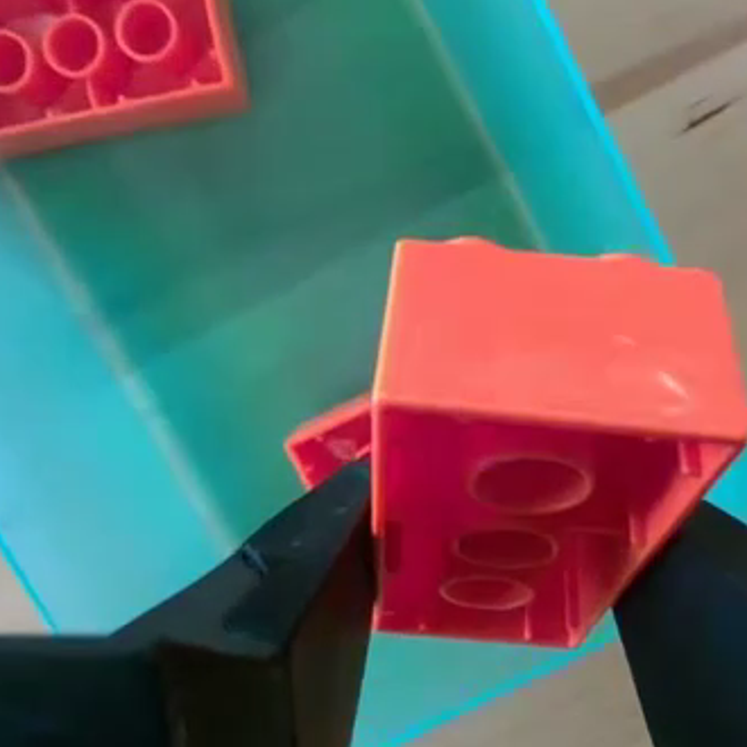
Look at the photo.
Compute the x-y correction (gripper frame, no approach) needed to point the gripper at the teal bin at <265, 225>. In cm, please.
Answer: 5.1cm left, then 2.7cm up
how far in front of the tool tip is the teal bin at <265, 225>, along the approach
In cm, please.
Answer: 8.8cm
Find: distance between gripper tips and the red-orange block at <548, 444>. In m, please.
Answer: 0.044m
